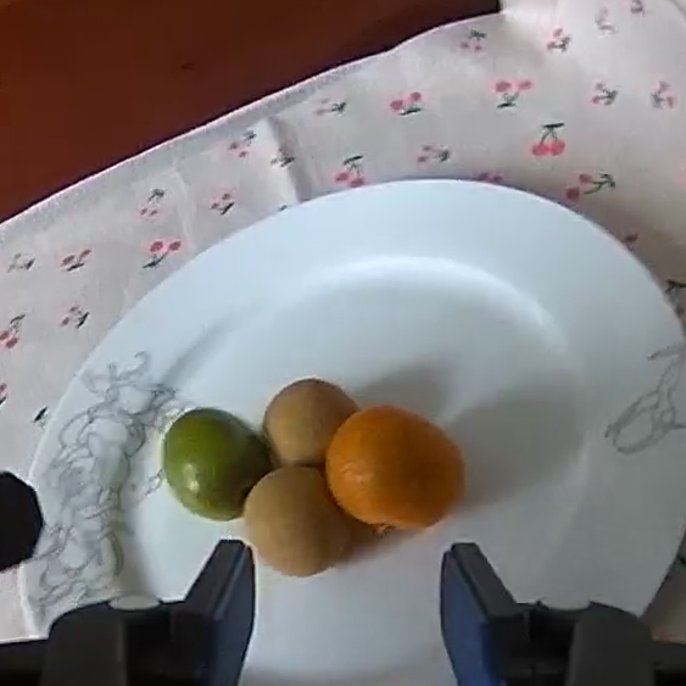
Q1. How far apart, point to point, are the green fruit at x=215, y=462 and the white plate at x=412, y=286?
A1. Roughly 3.5 in.

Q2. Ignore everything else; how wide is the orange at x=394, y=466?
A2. Roughly 1.4 in.

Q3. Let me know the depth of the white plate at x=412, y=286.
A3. Roughly 11.5 in.

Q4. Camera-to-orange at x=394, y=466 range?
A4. Roughly 8.5 in.

